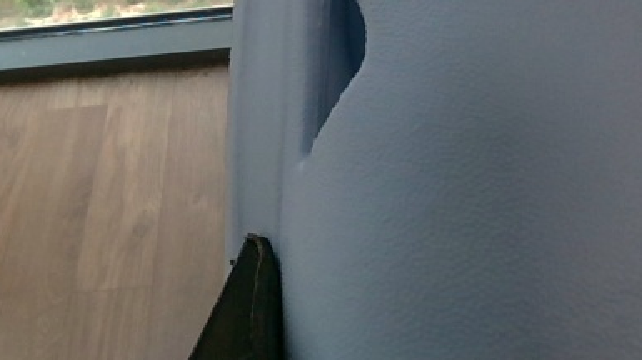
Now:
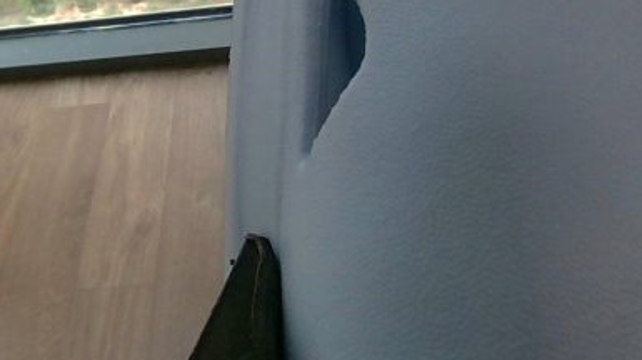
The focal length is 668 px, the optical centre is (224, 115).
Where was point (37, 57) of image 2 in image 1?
[34, 59]
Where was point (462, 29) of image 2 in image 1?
moved
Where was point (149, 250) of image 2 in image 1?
[146, 252]
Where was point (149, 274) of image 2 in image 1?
[146, 276]
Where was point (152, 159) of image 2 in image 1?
[150, 160]
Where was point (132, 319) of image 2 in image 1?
[130, 321]
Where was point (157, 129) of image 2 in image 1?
[154, 130]
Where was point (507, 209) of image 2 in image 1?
moved
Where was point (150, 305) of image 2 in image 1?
[148, 307]
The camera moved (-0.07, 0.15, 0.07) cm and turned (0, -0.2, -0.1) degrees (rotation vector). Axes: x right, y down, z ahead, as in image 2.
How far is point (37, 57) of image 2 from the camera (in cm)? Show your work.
Match in image 1: (34, 59)
Lens distortion: small
Corrected for the turn = (34, 59) rotated by (0, 0.2, 0.1) degrees = (37, 59)
Disparity in y = 59 - 57 = 2 px, too small to triangulate
Depth by eye: about 103.5 cm
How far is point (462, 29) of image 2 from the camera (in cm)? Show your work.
Match in image 1: it moved, so can't triangulate
Depth by eye: about 7.0 cm
